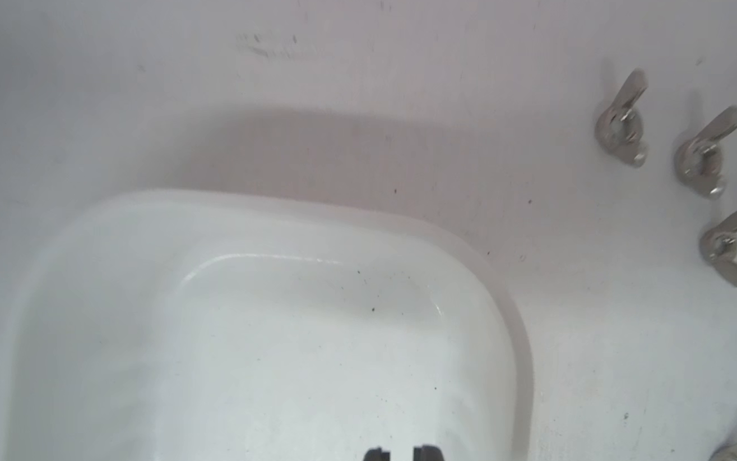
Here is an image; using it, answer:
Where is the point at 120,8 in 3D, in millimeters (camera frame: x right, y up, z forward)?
(-114, 95, 175)

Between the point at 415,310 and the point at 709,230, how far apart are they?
13.9 cm

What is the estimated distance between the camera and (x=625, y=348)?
0.172 meters

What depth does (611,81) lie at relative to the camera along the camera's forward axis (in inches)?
6.94

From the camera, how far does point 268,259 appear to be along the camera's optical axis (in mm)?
171

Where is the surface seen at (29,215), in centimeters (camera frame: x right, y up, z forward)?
(-15.5, 0.6, 17.0)

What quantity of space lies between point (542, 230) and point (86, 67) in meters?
0.221

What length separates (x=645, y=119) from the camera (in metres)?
0.175

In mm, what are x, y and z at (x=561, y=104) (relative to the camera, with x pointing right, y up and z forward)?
(89, 54, 176)

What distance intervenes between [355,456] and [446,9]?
195mm

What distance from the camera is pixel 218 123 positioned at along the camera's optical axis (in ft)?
0.568

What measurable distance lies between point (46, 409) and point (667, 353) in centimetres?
28.4

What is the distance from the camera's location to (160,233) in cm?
17.0

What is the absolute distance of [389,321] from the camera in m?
0.170

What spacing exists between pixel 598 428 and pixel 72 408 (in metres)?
0.240

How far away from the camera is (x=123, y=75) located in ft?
0.569

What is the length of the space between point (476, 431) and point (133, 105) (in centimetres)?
20.9

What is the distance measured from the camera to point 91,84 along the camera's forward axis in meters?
0.173
